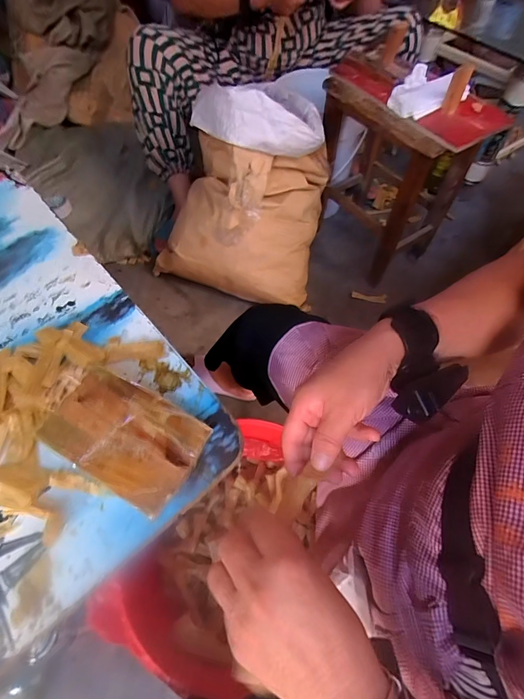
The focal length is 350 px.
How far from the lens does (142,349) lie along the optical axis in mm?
390

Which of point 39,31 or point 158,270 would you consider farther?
point 39,31

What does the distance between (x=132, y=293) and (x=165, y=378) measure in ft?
2.726

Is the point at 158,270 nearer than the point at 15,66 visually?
Yes

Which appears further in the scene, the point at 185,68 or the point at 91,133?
the point at 91,133

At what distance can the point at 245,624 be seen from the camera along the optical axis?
0.705 feet

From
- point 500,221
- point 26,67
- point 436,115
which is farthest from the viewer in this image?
point 26,67

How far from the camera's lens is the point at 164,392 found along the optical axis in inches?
14.70

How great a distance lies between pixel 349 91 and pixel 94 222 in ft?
2.930

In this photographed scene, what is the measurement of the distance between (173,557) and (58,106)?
1664 millimetres

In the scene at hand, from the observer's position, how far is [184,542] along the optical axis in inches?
20.54

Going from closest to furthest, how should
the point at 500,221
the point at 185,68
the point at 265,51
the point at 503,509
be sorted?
the point at 503,509 → the point at 185,68 → the point at 265,51 → the point at 500,221

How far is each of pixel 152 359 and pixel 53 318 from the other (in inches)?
5.43

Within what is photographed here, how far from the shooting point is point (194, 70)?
0.949 meters

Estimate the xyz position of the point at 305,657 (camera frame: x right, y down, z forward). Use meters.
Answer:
(0.025, 0.178, 0.204)

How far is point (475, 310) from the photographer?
31.0cm

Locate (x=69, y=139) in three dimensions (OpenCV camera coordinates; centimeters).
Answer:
(-69.5, -75.9, 127.8)

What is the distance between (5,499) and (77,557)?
3.22 inches

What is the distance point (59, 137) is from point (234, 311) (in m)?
0.971

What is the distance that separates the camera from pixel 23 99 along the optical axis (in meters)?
1.307

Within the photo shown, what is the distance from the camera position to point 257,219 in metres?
0.887

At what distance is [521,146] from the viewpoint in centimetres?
126.7

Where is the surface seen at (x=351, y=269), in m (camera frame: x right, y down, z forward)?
(0.280, -0.250, 1.104)
